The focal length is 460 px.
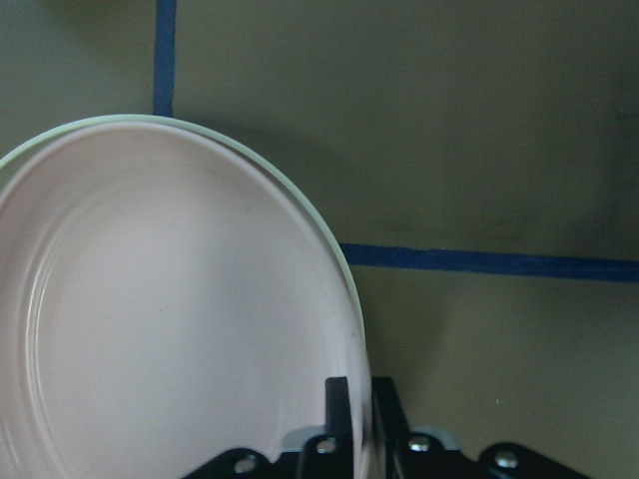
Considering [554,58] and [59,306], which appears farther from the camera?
[59,306]

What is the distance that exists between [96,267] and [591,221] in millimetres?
230

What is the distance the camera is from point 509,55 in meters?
0.204

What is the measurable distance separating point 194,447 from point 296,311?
84mm

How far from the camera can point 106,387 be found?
0.739 feet

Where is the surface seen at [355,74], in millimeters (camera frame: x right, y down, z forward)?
(15, -75, 210)

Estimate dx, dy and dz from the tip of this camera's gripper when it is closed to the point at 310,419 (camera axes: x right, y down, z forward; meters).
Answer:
(-0.018, 0.021, 0.043)

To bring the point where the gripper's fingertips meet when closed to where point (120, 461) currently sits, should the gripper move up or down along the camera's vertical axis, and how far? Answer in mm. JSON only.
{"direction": "down", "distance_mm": 50}

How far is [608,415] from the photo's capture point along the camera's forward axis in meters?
0.212

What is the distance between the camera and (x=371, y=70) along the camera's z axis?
0.209 metres

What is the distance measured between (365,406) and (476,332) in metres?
0.089

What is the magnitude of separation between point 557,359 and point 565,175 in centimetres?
8.5

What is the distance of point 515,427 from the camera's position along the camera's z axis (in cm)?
21.7

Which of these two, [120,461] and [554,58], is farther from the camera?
[120,461]

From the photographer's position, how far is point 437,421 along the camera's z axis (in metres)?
0.219

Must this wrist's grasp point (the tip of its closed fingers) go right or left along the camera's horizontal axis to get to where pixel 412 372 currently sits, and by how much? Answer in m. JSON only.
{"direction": "right", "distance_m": 0.030}

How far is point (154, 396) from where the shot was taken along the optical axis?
22.3 centimetres

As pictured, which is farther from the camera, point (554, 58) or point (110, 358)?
point (110, 358)

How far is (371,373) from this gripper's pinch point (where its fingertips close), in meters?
0.062

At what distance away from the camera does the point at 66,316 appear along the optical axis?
22.5 centimetres

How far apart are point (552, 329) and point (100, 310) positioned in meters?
0.213

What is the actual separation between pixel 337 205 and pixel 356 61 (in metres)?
0.066

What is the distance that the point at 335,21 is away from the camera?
0.686 ft

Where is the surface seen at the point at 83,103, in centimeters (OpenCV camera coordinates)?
(-11.6, -6.5, 22.2)

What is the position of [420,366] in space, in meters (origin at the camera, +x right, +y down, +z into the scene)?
(0.046, 0.061, 0.218)
